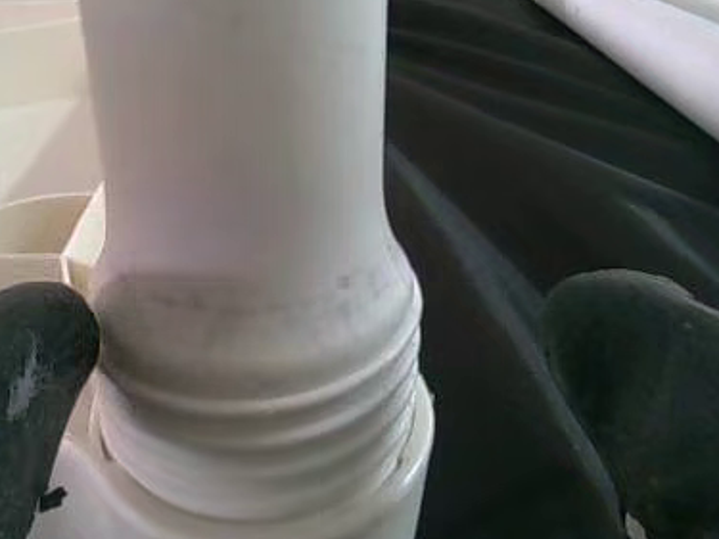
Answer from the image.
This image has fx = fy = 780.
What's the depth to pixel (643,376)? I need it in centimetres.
About 8.4cm.
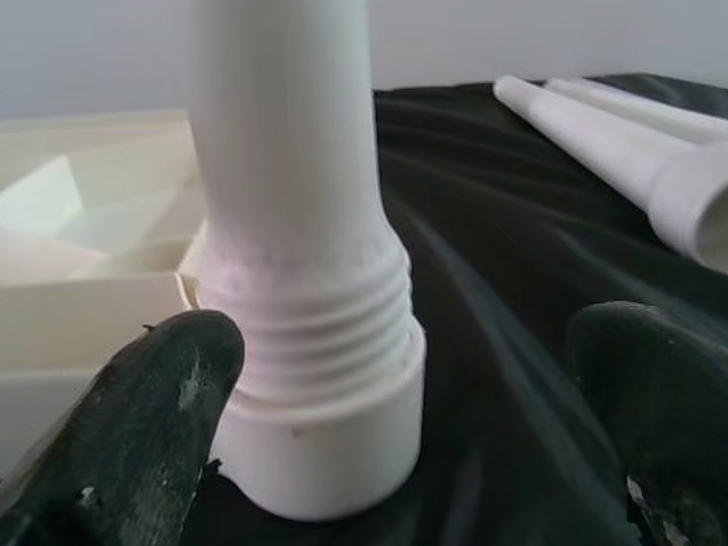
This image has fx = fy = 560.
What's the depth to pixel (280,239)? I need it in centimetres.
About 12.7cm.
